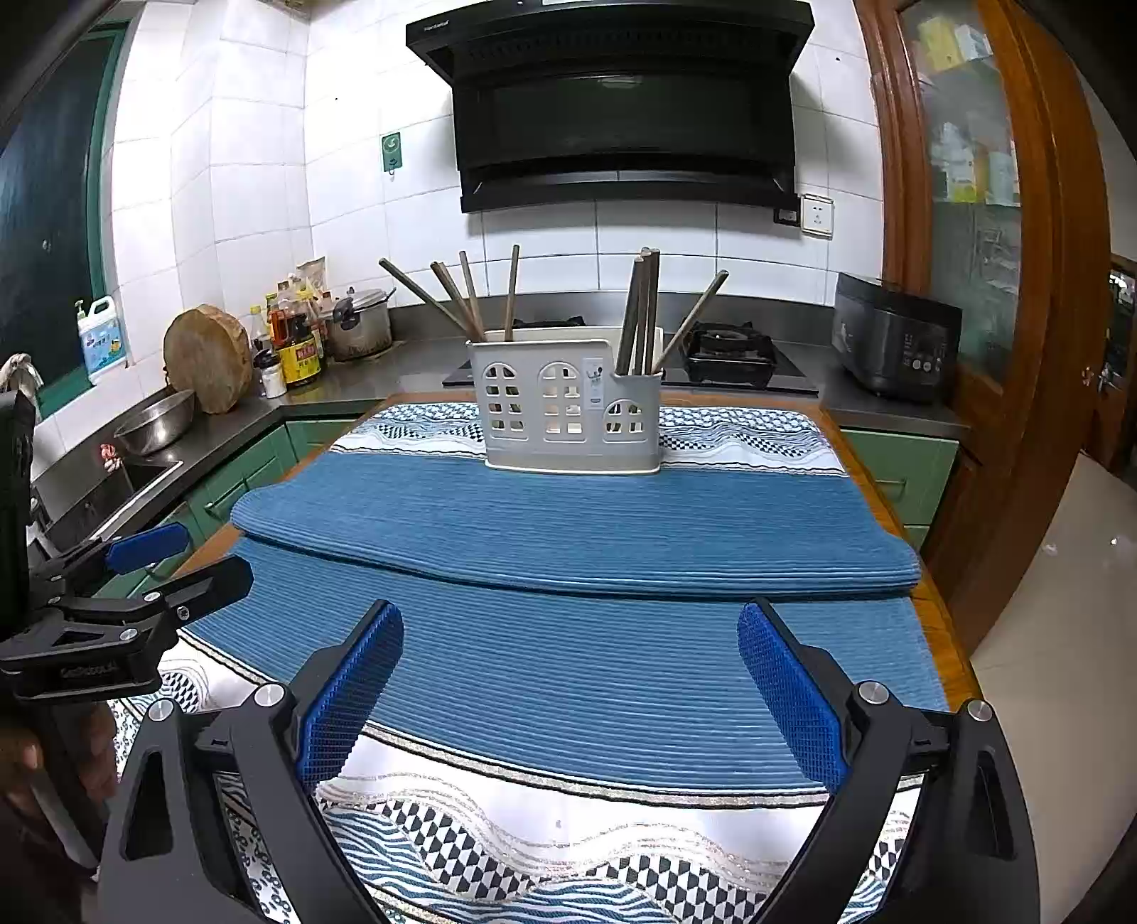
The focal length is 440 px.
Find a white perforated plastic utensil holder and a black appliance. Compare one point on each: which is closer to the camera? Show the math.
White perforated plastic utensil holder: pixel (554, 409), depth: about 43.1 cm
Black appliance: pixel (897, 341), depth: about 63.0 cm
Comparison: 43.1 < 63.0
Closer to the camera: white perforated plastic utensil holder
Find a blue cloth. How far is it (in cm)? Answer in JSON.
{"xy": [704, 534], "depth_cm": 36.1}
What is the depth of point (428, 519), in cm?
40.7
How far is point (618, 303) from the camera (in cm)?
112.8
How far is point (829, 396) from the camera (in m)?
0.71
